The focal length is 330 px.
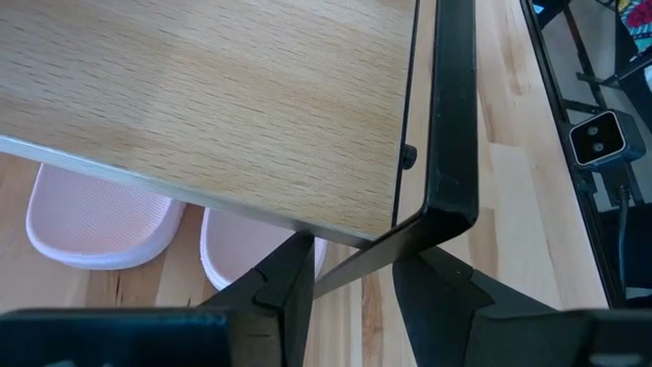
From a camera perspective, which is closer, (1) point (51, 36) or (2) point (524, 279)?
(1) point (51, 36)

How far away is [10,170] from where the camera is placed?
8.01 inches

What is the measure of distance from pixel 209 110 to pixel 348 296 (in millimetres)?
175

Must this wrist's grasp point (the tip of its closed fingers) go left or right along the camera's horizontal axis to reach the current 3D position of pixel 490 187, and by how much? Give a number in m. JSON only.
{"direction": "right", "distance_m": 0.139}

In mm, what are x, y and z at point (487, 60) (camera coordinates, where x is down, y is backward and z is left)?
(-144, -376, -182)

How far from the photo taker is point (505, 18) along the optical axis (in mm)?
421

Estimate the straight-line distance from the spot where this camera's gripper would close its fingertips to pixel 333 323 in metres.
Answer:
0.131

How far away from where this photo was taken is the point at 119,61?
0.294 ft

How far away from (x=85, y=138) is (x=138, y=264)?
140mm

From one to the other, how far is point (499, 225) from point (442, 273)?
248 mm

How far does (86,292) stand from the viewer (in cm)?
18.9

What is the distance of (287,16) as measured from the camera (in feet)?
0.344

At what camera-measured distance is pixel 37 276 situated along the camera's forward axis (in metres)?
0.186

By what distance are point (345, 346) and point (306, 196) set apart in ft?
0.537

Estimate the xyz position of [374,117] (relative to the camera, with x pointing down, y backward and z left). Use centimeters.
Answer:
(-2.0, -9.8, -1.4)

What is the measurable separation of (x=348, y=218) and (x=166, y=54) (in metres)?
0.069

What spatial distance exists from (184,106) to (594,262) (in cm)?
36.4

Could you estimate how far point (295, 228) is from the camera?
92 mm

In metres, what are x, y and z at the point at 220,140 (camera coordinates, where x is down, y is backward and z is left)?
(-0.013, -0.089, 0.029)

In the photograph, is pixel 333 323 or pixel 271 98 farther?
pixel 333 323

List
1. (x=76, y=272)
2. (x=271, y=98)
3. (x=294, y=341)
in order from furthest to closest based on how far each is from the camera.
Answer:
(x=76, y=272) > (x=271, y=98) > (x=294, y=341)

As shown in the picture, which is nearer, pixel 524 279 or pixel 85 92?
pixel 85 92

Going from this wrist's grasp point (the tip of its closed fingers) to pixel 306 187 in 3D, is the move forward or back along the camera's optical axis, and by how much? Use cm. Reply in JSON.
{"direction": "back", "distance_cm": 2.0}

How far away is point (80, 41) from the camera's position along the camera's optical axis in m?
0.089

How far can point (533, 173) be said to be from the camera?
323 mm

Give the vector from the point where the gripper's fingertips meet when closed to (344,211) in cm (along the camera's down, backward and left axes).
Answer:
(-1.2, 2.2, 0.6)

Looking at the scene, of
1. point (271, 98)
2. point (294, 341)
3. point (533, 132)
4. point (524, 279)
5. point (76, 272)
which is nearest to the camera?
point (294, 341)
